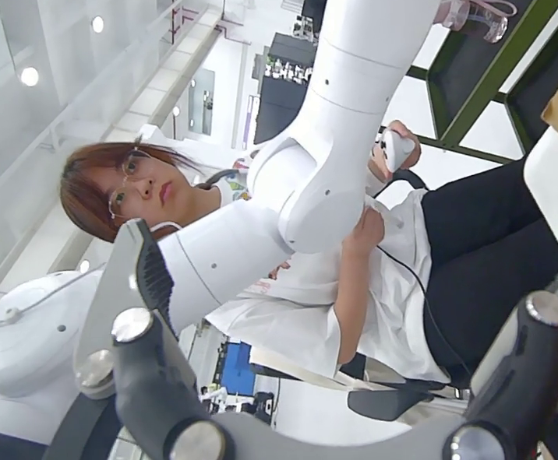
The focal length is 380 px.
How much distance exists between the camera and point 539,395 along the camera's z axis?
6.0 cm

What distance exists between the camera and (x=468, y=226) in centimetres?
65.1

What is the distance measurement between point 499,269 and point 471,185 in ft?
0.589

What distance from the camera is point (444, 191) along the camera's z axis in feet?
2.361

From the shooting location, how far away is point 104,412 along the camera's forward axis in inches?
3.41

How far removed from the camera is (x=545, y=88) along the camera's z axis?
94.8cm

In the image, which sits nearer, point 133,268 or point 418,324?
point 133,268

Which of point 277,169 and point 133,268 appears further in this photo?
point 277,169

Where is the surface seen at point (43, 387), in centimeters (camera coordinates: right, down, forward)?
(-19.2, 12.8, 34.4)

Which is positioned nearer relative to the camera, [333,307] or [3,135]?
[333,307]

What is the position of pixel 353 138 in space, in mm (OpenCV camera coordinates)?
(65, -83, 330)

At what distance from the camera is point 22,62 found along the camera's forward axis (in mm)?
4836

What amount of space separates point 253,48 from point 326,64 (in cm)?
692.2

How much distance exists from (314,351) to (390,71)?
564 mm

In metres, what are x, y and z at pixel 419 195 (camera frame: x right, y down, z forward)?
(0.305, -0.073, 0.788)

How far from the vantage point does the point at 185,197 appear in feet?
2.289

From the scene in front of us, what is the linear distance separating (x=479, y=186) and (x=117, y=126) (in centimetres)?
664.9

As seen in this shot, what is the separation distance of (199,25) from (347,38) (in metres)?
7.344

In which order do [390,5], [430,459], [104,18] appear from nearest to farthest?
1. [430,459]
2. [390,5]
3. [104,18]

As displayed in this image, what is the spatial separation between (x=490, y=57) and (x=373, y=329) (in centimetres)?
69.6

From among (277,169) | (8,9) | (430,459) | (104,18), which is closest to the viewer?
(430,459)

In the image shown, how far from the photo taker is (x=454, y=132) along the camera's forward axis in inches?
35.46

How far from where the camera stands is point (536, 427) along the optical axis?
2.30 inches
